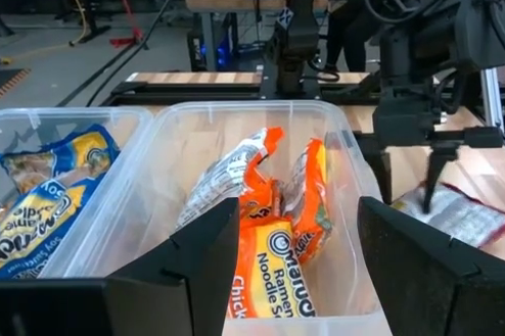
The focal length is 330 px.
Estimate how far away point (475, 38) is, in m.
0.280
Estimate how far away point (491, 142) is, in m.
0.359
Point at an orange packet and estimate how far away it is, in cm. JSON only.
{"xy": [304, 191], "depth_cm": 31.2}
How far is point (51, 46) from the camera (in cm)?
395.0
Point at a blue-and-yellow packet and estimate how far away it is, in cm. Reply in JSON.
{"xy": [88, 148], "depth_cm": 36.0}
